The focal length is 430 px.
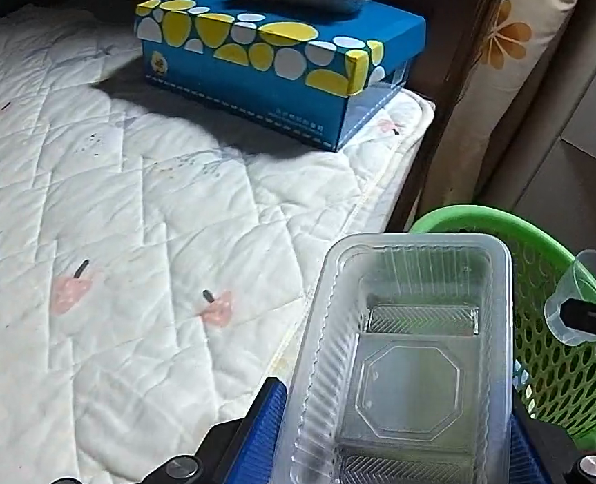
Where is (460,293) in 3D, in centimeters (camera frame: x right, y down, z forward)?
(5.6, 1.8, 14.0)

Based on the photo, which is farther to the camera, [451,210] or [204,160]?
[451,210]

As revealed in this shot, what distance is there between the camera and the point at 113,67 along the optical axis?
41.2 centimetres

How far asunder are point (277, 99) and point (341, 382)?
0.242 m

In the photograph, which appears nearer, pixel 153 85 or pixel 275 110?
pixel 275 110

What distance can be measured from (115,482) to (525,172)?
0.786 meters

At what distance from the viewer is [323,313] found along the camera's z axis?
128 mm

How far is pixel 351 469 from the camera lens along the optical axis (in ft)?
0.398

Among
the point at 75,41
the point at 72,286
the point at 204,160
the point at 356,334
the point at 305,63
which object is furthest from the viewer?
the point at 75,41

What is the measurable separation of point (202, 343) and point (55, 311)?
9.4cm

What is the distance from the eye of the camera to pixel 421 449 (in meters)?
0.119

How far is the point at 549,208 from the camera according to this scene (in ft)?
2.242

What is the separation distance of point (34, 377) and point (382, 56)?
308 millimetres

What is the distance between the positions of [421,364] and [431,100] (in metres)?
0.370

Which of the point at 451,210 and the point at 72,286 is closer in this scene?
the point at 72,286

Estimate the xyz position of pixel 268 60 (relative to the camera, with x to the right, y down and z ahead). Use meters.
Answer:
(-0.026, -0.132, 0.292)

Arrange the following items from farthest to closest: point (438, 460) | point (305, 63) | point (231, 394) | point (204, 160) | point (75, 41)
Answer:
point (75, 41) → point (204, 160) → point (305, 63) → point (231, 394) → point (438, 460)

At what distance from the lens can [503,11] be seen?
0.570 meters

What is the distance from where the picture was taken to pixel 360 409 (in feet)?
0.437

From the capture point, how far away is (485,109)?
0.711 meters

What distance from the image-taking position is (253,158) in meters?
0.317

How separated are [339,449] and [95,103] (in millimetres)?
372

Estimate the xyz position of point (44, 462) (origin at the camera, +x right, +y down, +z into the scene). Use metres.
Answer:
(-0.130, 0.100, 0.160)
